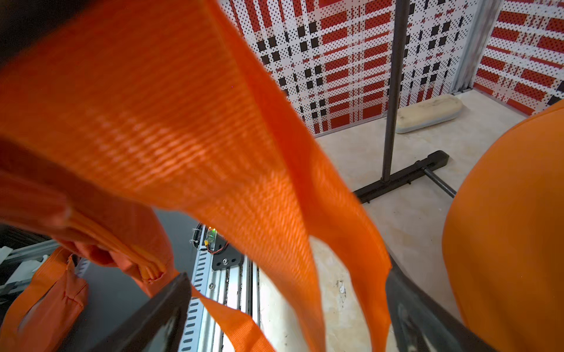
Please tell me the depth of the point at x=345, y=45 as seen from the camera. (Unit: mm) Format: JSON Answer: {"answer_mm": 550}
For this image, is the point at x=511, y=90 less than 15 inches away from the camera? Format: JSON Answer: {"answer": false}
